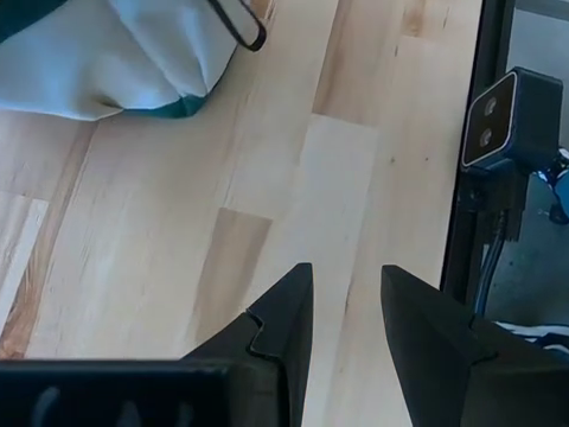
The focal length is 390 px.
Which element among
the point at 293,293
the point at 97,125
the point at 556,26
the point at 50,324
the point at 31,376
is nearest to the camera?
the point at 31,376

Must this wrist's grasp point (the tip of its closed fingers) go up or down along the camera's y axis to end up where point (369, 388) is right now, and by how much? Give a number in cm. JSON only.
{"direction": "down", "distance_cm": 7.5}

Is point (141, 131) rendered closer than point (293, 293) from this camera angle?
No

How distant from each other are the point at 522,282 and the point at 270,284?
1116mm

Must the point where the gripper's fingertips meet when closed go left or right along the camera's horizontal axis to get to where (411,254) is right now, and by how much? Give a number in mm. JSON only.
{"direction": "right", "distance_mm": 57}

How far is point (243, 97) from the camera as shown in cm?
23.8

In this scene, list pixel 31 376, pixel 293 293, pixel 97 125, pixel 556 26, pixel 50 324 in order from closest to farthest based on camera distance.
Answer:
pixel 31 376
pixel 293 293
pixel 50 324
pixel 97 125
pixel 556 26

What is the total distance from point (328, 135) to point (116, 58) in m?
0.12

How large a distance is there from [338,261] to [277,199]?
0.164ft

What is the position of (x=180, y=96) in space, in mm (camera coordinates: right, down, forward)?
(-59, -67, 224)

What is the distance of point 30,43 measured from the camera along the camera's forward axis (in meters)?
0.18

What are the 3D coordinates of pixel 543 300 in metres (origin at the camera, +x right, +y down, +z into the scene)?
(0.751, 0.253, 1.055)

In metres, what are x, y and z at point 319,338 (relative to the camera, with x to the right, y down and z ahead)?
(0.020, 0.069, 0.211)

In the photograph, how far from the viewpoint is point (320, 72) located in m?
0.24

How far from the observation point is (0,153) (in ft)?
0.76

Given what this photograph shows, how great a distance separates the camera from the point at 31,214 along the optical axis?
0.739ft

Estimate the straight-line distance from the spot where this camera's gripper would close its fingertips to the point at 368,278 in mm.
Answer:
114

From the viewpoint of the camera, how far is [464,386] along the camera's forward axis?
0.189ft

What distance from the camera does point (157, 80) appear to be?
0.691 feet

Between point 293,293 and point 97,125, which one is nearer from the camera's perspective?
point 293,293

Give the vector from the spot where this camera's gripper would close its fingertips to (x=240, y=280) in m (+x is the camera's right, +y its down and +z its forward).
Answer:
(-0.042, 0.018, 0.109)

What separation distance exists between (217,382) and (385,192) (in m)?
0.20

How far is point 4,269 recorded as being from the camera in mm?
219

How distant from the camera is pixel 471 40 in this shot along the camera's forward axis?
24.7 centimetres

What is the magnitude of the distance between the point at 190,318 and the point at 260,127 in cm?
11.8

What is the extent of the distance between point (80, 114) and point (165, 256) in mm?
88
